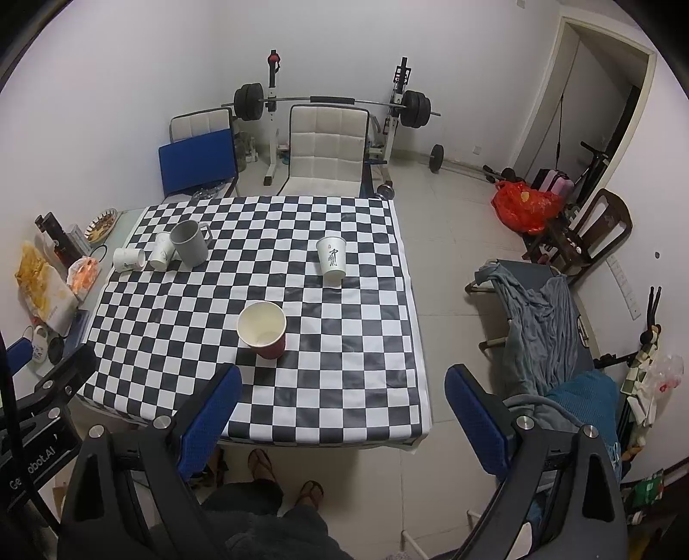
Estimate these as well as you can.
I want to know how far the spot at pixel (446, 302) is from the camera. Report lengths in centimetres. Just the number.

156.5

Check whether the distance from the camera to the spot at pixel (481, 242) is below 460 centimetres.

yep

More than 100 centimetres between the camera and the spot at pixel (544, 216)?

yep

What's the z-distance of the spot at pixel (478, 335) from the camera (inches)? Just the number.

57.2

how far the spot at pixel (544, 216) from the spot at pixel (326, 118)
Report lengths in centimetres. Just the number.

195.0

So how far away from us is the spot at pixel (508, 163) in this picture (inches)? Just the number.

96.3

